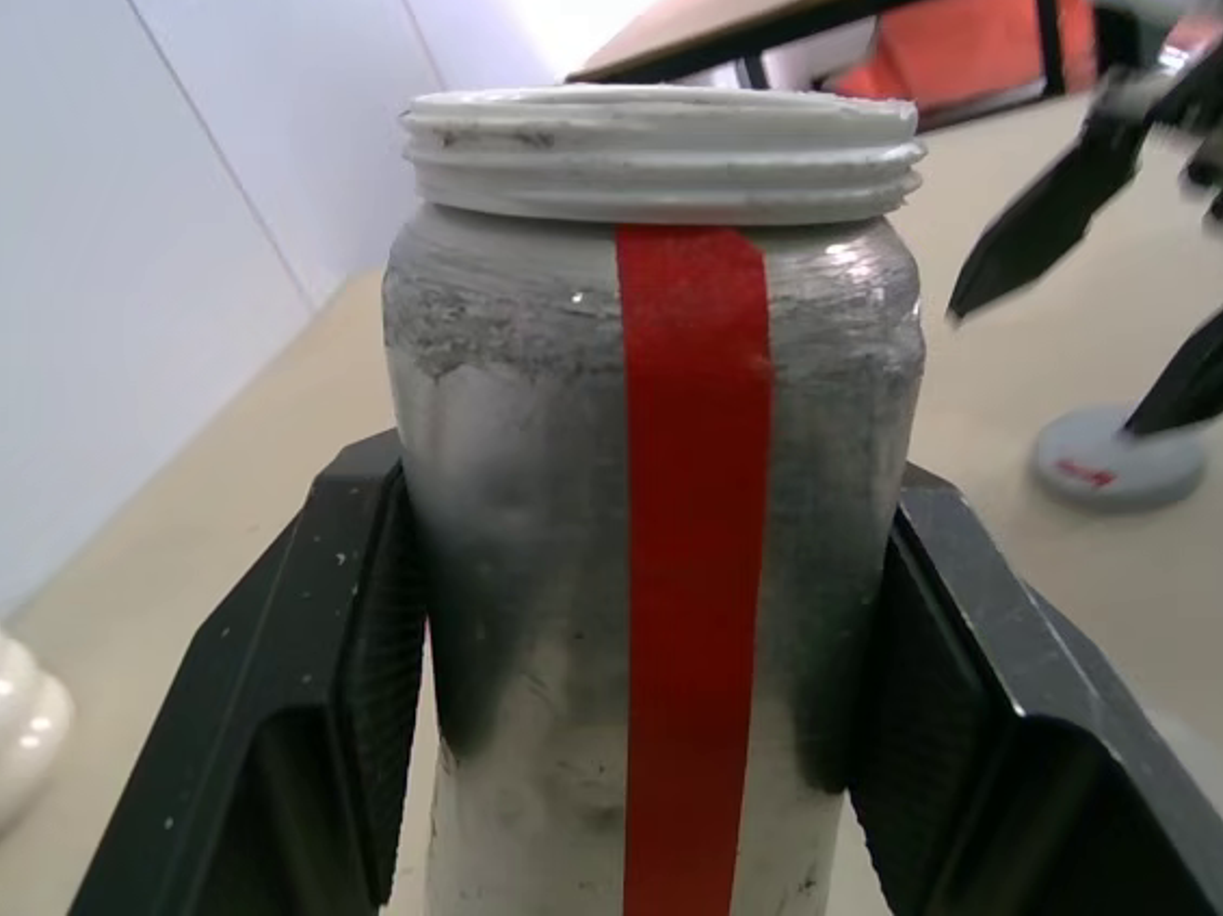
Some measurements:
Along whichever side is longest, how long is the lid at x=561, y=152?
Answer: 3.9 centimeters
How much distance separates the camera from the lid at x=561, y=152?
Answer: 5.9 centimeters
